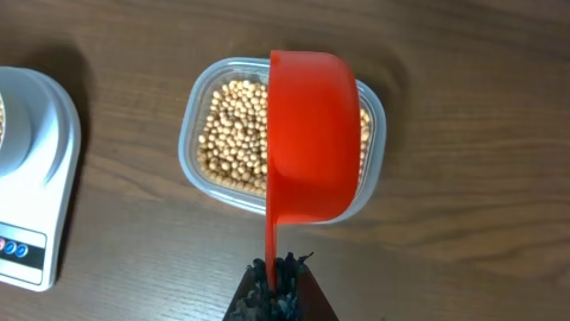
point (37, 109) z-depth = 36.8 cm
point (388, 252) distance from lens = 35.6 cm
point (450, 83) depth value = 36.1 cm
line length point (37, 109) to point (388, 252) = 36.5 cm
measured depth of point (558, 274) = 33.8 cm
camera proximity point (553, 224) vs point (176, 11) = point (553, 224)
